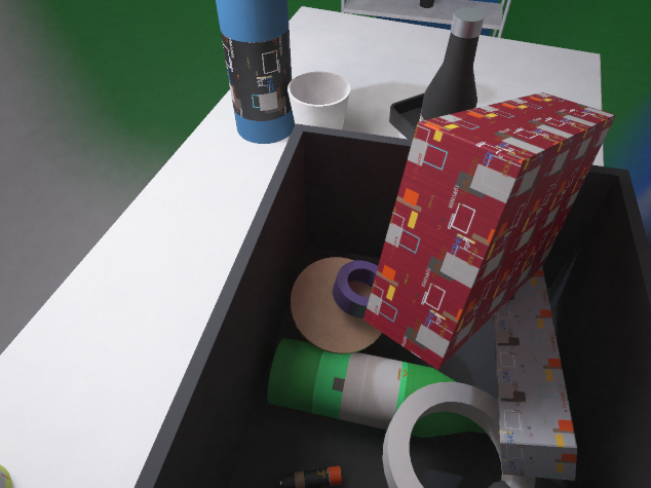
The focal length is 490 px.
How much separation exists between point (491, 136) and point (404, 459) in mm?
232

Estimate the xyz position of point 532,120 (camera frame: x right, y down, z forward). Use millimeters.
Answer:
(132, -79, 310)

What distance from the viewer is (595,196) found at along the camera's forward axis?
1.443ft

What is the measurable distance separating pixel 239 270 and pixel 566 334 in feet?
1.08

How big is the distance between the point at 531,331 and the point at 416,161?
0.642 feet

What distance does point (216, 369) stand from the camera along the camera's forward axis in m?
0.33

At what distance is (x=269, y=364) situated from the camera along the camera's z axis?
48.5 cm

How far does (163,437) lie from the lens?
274mm

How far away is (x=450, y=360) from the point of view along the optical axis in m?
0.49

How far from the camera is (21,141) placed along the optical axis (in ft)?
5.69

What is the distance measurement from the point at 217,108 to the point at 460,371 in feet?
1.79

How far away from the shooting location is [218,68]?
80.94 inches

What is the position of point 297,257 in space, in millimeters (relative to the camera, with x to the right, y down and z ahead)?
(-31, 15, 534)

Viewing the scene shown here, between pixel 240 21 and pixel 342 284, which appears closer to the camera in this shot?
pixel 342 284

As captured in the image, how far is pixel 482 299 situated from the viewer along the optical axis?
1.012 feet

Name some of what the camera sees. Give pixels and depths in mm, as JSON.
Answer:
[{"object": "box", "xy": [479, 216], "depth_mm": 256}, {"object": "coaster", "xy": [326, 311], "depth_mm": 441}, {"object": "battery", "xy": [311, 479], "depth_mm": 402}]

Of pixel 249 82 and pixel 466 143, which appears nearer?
pixel 466 143

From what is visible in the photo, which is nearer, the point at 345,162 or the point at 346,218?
the point at 345,162
